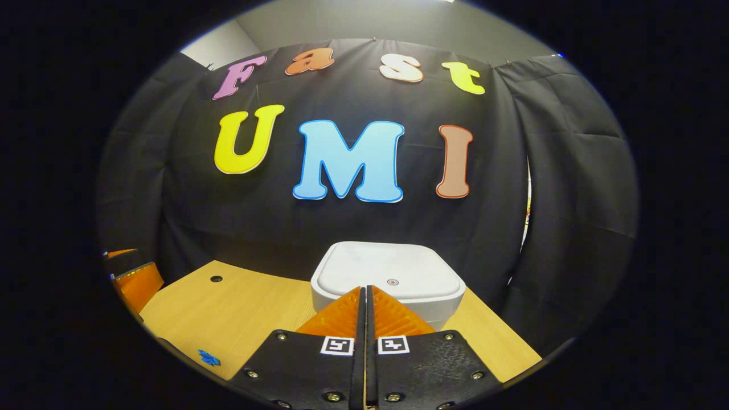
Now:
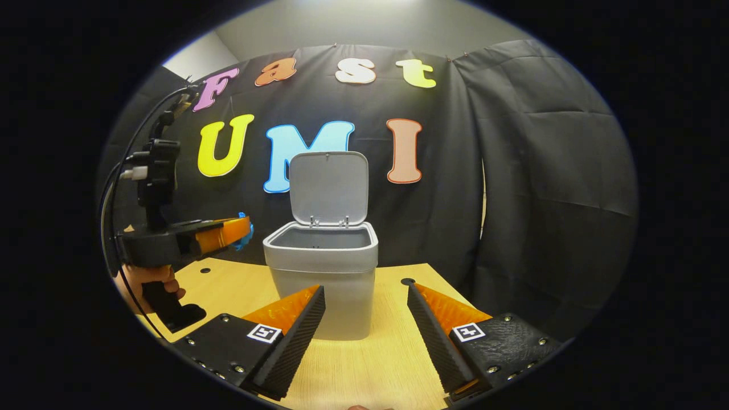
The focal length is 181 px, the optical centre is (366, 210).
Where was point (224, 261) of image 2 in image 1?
[238, 269]
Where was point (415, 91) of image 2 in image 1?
[465, 97]
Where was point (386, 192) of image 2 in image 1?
[431, 206]
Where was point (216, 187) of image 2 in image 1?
[234, 186]
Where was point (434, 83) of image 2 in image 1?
[483, 90]
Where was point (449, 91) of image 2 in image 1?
[496, 101]
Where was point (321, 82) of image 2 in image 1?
[363, 76]
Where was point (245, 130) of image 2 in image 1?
[273, 123]
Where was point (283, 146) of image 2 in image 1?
[320, 144]
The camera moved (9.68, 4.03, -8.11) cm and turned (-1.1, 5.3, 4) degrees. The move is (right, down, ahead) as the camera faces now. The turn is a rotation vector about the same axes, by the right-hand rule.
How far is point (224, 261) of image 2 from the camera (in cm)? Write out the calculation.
Same point in image 1: (238, 269)
Lens distortion: too large to triangulate
Depth ≈ 63.2 cm
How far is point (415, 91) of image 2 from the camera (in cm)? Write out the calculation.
Same point in image 1: (465, 97)
Lens distortion: too large to triangulate
Depth ≈ 63.3 cm
